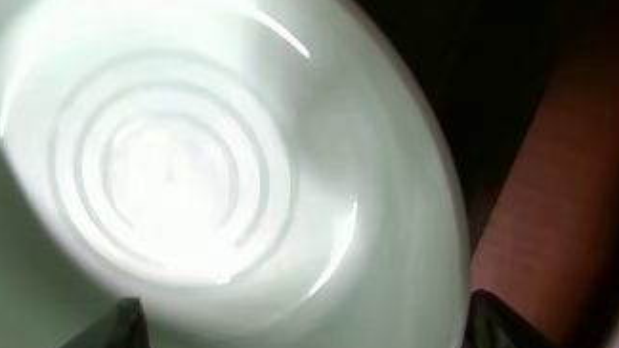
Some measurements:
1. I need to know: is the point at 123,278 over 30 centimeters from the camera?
Nope
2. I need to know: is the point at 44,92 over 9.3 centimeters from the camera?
Yep
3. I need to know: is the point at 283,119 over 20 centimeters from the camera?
Nope
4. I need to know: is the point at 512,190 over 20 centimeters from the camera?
Nope
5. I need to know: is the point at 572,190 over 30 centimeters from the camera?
Nope
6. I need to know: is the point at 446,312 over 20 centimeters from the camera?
Nope
